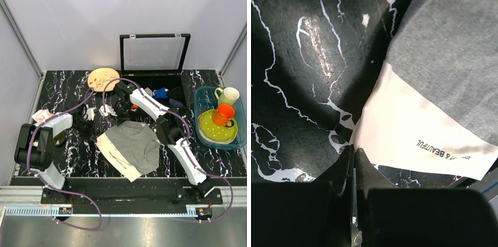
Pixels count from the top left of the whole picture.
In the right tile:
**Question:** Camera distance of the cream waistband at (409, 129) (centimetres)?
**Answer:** In this image, the depth of the cream waistband at (409, 129) is roughly 18.5 cm.

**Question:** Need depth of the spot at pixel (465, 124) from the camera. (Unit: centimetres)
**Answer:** The spot at pixel (465, 124) lies at roughly 22.4 cm from the camera.

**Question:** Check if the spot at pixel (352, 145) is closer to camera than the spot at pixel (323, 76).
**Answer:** No

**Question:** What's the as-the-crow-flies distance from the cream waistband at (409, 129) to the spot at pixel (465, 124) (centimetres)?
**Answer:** Measured in 3D, the distance from the cream waistband at (409, 129) to the spot at pixel (465, 124) is 7.7 cm.

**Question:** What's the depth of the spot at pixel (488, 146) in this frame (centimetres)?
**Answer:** The z-distance from the camera to the spot at pixel (488, 146) is 27.5 cm.

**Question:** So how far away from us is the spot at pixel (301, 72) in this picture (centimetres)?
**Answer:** In camera coordinates, the spot at pixel (301, 72) has a depth of 11.5 cm.

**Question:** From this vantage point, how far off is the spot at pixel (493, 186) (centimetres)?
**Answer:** The spot at pixel (493, 186) sits 40.0 cm from the camera.

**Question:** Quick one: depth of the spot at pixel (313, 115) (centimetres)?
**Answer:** The z-distance from the camera to the spot at pixel (313, 115) is 13.3 cm.

